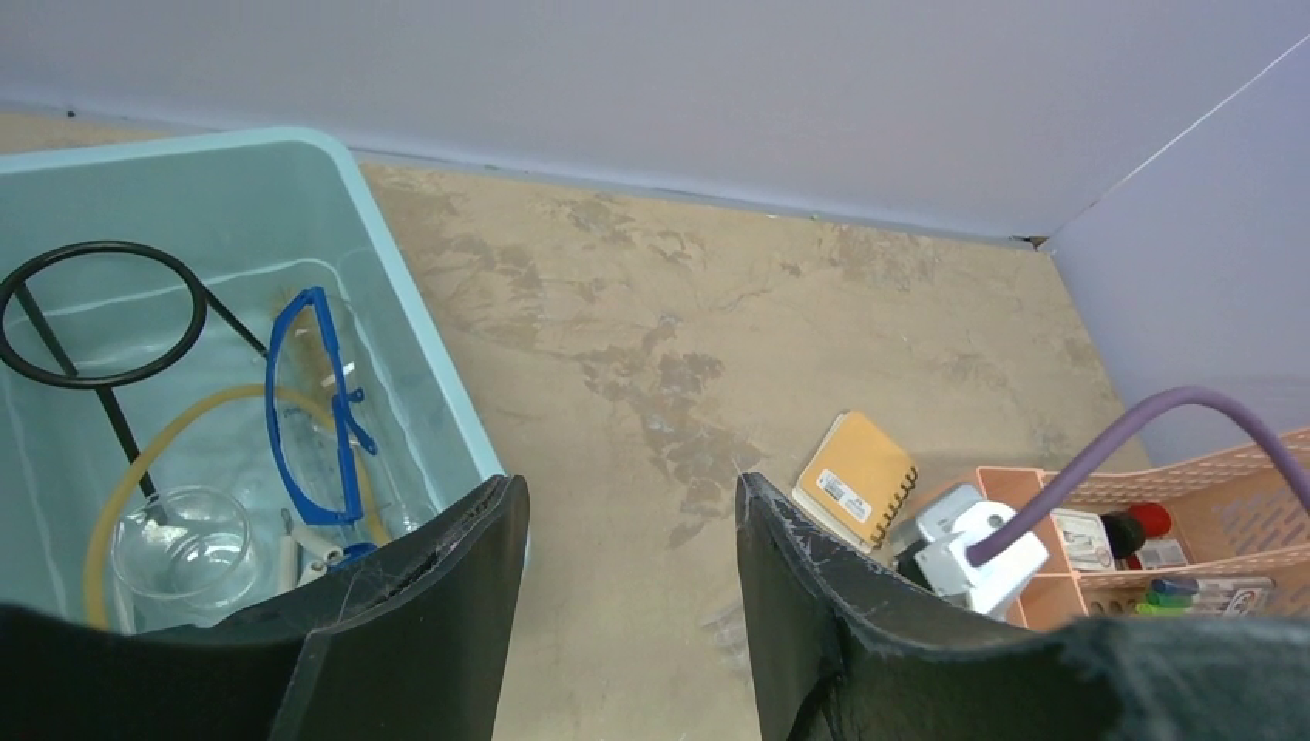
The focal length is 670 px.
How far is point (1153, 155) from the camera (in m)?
0.75
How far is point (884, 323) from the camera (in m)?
0.68
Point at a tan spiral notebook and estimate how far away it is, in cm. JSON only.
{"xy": [853, 490], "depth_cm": 55.1}
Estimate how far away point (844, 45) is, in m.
0.55
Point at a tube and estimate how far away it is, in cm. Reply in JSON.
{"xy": [243, 392], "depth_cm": 39.7}
